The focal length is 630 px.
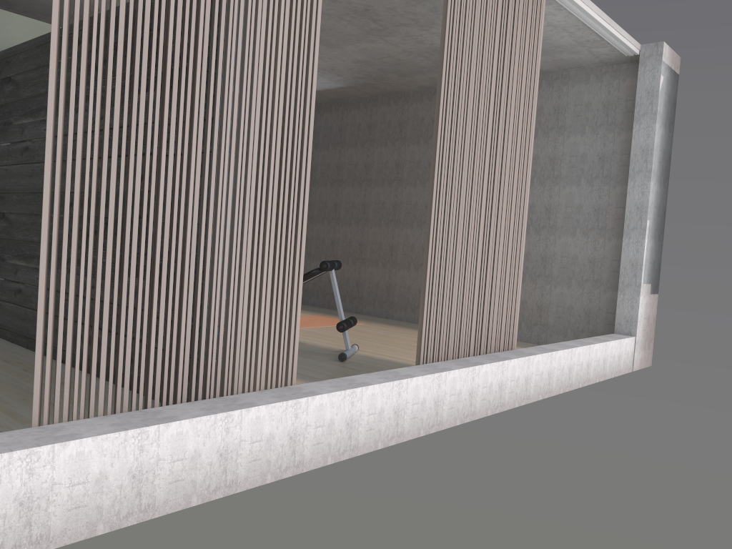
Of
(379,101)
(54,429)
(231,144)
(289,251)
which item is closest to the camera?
(54,429)

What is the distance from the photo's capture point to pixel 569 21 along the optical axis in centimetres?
501

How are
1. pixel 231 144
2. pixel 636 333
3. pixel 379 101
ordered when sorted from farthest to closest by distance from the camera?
pixel 379 101 > pixel 636 333 > pixel 231 144

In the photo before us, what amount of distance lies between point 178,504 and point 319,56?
17.3 feet

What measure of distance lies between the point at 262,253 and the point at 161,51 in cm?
86

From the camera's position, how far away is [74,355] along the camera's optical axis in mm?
3917

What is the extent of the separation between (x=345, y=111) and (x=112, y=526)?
7.00 metres

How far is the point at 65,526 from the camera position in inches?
72.8

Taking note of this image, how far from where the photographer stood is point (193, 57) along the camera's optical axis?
7.65 ft

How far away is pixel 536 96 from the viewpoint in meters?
4.24

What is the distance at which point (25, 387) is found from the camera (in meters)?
3.38

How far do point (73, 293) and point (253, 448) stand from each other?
852 mm

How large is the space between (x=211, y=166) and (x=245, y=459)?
43.3 inches

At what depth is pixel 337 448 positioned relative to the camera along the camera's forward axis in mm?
2721

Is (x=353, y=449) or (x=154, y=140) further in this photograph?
(x=353, y=449)

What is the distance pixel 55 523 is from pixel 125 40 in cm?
271

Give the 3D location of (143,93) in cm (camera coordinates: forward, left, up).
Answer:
(214, 75, 61)

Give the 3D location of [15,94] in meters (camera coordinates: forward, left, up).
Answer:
(4.58, 2.54, 1.30)

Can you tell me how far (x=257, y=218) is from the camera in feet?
8.36

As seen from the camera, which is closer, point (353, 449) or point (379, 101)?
point (353, 449)

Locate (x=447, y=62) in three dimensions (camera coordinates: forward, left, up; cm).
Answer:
(345, -44, 115)

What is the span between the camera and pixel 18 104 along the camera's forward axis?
455 cm

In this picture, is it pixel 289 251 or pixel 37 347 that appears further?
pixel 289 251
